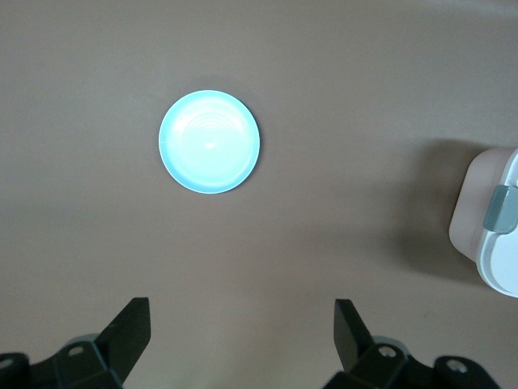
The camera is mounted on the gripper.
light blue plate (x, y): x=210, y=142
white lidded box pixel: x=495, y=243
